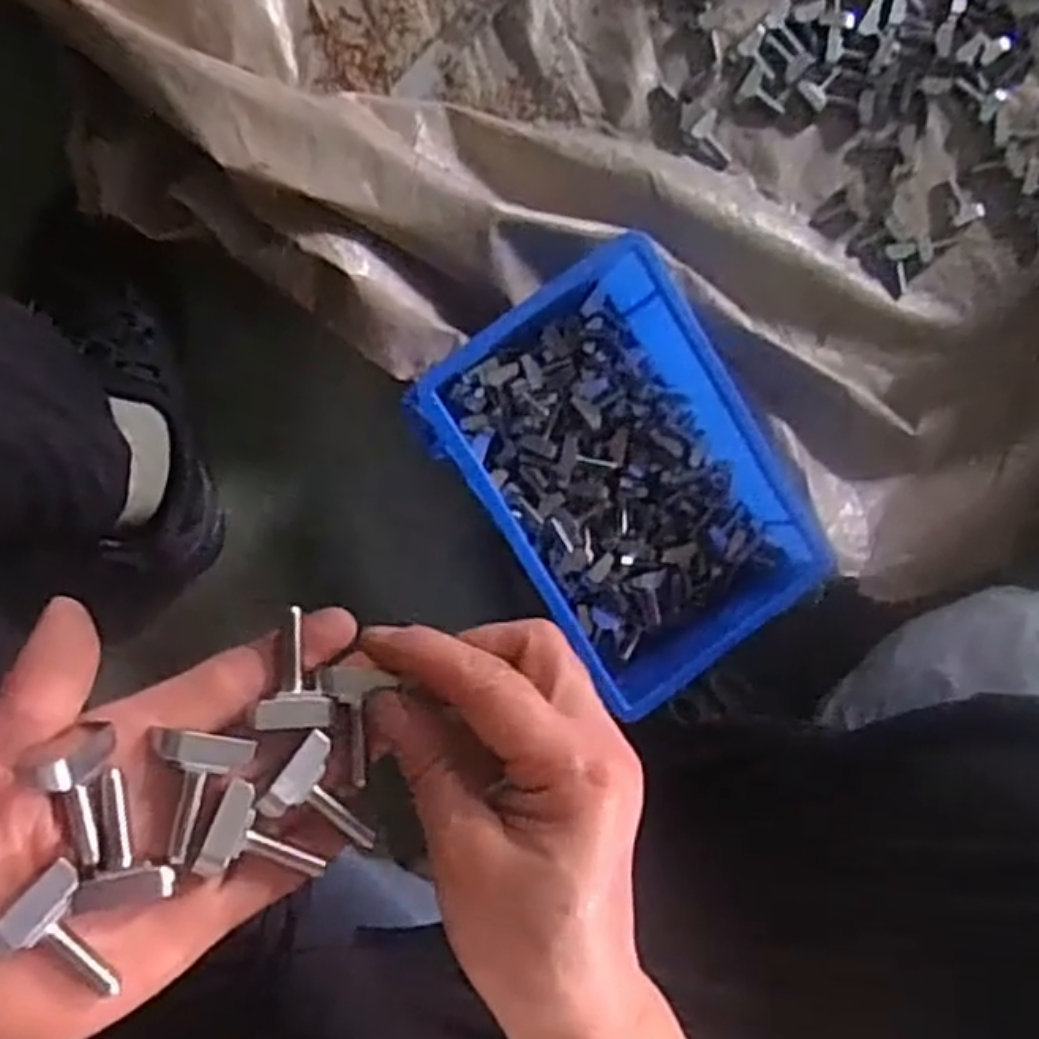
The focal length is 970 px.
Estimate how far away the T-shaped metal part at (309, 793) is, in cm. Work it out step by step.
Endpoints: (279, 773), (373, 846)
Real size ≈ 3.4 cm
Size in pixels = √((373 − 279)² + (846 − 773)²) = 119 px
Depth = focal length × real size / size in pixels = 970 × 3.4 / 119 = 27.7 cm
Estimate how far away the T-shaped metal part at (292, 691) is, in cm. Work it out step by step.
Endpoints: (292, 606), (292, 731)
Real size ≈ 3.6 cm
Size in pixels = 731 − 606 = 125 px
Depth = focal length × real size / size in pixels = 970 × 3.6 / 125 = 27.9 cm
